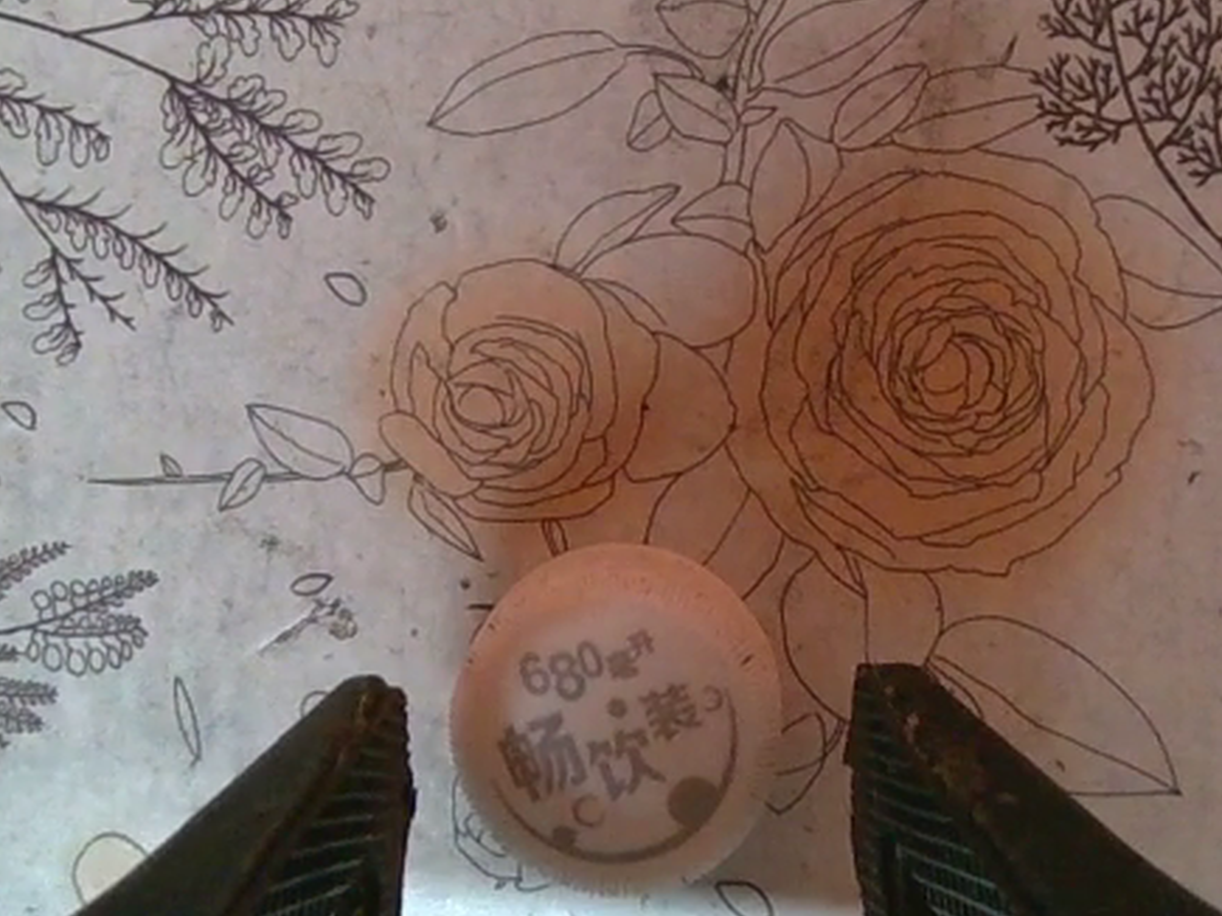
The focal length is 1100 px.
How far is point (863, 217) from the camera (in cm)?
10.5
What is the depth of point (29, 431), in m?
0.113
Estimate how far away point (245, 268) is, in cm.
11.1
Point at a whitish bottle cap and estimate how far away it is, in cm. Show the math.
Pixel: (613, 726)
Opposite edges: (616, 546), (616, 889)
Span in the image = 889 − 546 = 343 px
Physical span ≈ 3.0 cm
Depth = focal length × physical span ÷ span in the image = 1100 × 3.0 ÷ 343 = 9.6 cm
